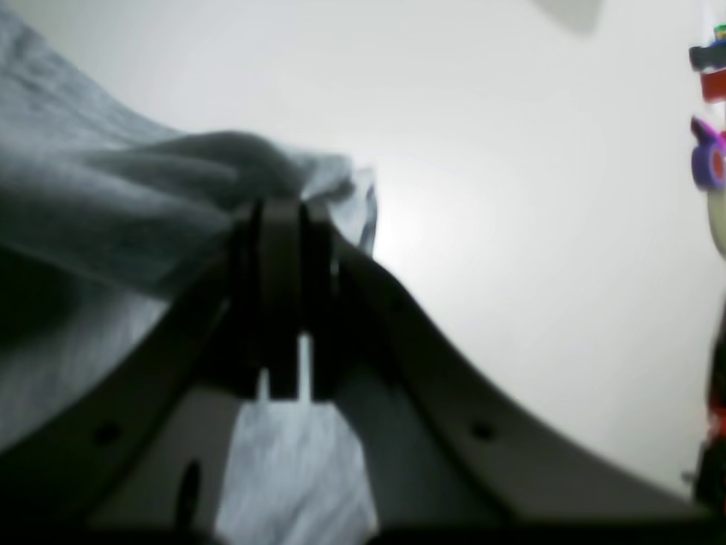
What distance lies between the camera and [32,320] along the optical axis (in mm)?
135

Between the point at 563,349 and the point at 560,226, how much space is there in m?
0.09

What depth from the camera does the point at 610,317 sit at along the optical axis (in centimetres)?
42.9

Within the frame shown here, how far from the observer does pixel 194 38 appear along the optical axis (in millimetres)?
201

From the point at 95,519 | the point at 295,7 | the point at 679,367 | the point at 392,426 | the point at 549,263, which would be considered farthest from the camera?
the point at 679,367

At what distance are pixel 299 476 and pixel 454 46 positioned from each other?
280mm

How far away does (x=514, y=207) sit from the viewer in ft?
1.14

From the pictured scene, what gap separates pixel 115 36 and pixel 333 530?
9.54 inches

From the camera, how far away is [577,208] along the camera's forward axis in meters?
0.41

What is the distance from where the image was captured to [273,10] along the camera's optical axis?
230mm

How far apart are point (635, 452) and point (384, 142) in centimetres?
36.0

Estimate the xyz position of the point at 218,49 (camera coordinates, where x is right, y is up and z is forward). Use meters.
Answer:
(-0.067, 0.103, 0.208)

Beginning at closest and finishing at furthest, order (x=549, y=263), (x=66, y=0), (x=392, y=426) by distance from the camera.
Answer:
(x=392, y=426) < (x=66, y=0) < (x=549, y=263)

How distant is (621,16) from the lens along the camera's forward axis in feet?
1.65

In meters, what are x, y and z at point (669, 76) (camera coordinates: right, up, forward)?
(0.338, 0.219, 0.571)

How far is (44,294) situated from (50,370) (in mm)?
24

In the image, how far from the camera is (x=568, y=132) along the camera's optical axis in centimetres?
41.0

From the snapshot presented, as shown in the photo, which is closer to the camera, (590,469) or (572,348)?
(590,469)

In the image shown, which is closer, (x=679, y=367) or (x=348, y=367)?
(x=348, y=367)

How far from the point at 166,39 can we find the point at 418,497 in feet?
0.67

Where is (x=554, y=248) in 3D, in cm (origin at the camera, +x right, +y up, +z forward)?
(14.2, 1.8, 37.8)

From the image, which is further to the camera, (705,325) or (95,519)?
(705,325)

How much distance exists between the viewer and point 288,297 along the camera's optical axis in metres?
0.09
